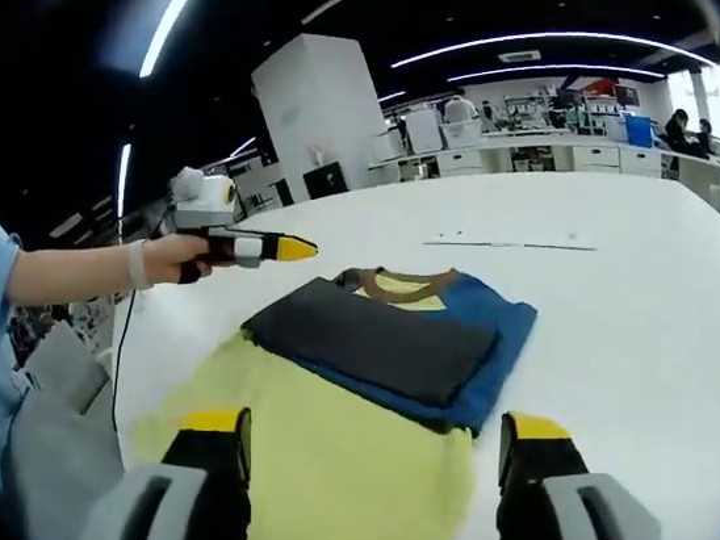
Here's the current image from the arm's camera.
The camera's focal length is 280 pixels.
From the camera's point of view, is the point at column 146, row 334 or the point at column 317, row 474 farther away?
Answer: The point at column 146, row 334.
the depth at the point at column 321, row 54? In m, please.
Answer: 2.351 m.
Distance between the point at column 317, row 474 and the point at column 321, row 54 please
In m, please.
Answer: 3.373 m.
